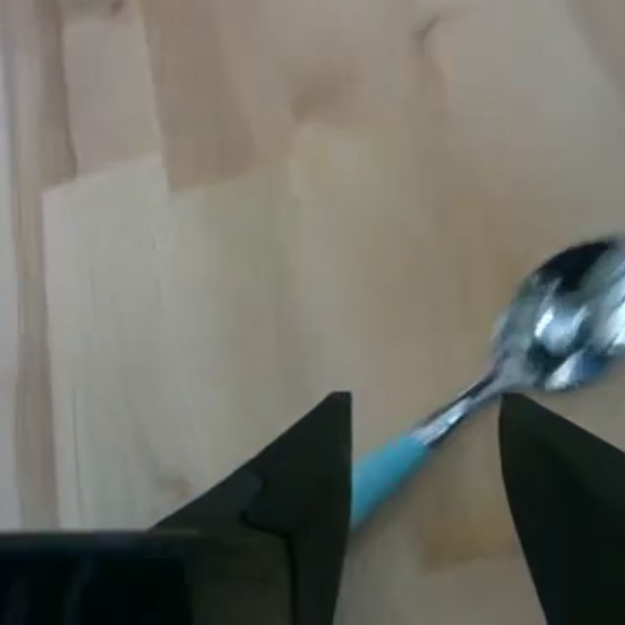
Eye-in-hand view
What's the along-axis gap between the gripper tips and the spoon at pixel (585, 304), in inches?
around 1.1 inches
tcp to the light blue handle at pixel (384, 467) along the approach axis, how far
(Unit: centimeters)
around 1.3 centimeters
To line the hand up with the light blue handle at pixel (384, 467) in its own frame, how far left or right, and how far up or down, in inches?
0.3 inches left, then 0.8 inches down
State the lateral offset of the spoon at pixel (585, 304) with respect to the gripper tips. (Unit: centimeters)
3.9 centimeters right
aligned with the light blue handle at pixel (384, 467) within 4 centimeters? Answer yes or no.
yes
